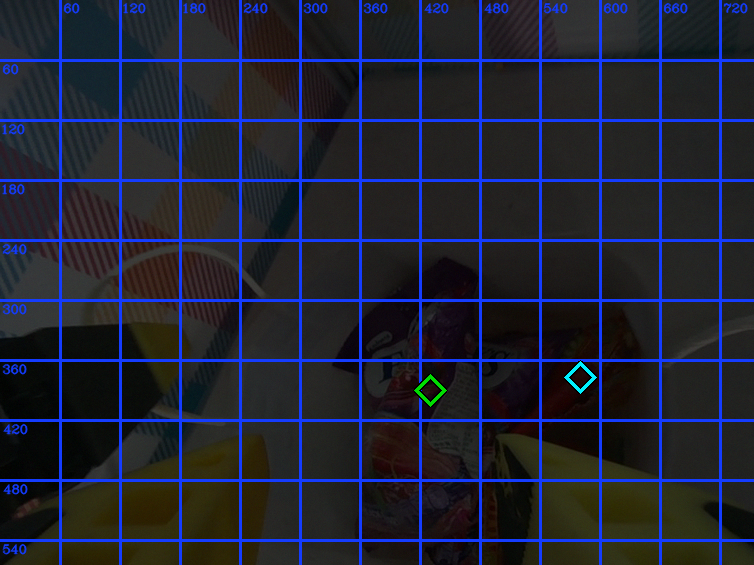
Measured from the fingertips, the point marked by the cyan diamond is 178 millimeters away.
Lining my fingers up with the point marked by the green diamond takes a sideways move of 28 millimeters to the right.
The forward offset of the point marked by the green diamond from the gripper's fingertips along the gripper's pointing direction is 119 millimeters.
